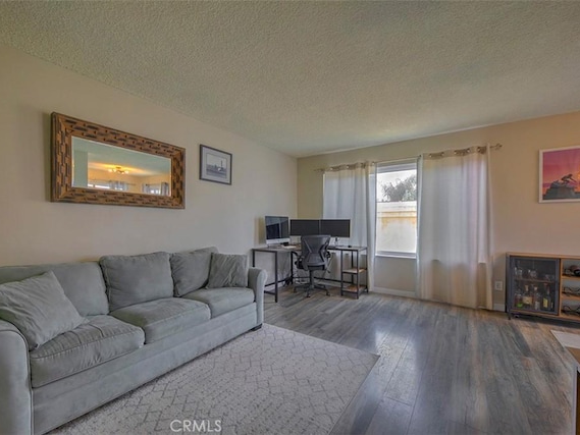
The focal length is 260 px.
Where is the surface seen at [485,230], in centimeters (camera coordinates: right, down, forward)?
(266, 18, 371)

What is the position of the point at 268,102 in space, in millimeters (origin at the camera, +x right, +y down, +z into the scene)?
(-249, -1285, 2889)

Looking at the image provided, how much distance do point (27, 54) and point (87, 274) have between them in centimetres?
183

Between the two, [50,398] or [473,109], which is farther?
[473,109]

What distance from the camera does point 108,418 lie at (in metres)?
1.53

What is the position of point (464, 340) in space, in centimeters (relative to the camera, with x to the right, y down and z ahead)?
(175, 125, 273)

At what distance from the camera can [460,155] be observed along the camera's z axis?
3890 mm

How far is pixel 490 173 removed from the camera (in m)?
3.71

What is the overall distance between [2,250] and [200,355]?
173 cm

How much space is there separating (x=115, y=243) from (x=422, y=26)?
10.3 feet

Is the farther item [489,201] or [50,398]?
[489,201]

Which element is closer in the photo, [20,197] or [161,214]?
[20,197]

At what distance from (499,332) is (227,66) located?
3.85 metres

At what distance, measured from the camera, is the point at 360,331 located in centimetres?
292

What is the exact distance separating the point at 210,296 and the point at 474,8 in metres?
2.90

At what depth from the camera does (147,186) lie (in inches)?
110

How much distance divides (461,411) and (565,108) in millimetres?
3606

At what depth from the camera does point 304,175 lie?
5.42 m

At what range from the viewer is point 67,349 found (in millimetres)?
1443

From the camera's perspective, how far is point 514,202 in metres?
3.61

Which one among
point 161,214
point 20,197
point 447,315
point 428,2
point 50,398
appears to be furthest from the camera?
point 447,315

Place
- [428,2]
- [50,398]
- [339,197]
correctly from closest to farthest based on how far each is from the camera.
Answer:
[50,398] < [428,2] < [339,197]

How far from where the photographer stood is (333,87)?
8.44ft
